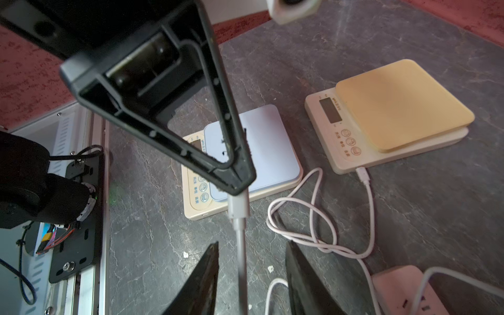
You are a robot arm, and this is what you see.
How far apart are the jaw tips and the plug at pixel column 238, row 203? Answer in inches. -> around 1.2 inches
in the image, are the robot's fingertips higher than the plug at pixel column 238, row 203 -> no
